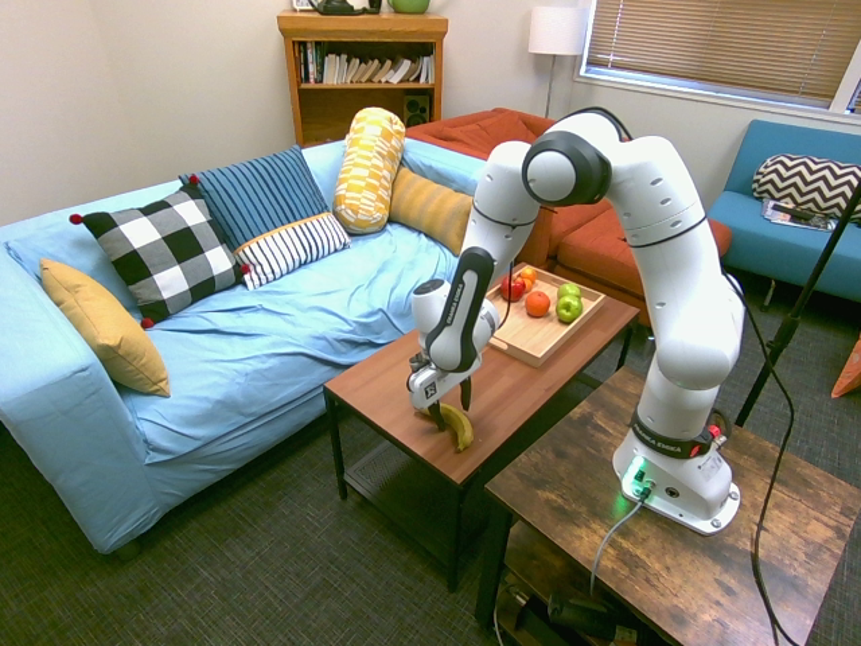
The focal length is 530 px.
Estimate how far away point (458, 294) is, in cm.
93.1
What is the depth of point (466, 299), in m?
0.929
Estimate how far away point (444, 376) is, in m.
1.160
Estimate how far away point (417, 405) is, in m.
1.130
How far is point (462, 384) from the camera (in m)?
1.230
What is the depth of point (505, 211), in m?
0.868
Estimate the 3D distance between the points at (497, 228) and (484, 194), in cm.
5.8
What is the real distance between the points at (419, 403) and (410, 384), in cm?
4.6
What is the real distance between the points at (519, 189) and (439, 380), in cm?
47.0
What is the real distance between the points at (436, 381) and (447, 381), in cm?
3.1
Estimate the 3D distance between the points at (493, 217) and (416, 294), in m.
0.257
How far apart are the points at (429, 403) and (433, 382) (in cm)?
4.4
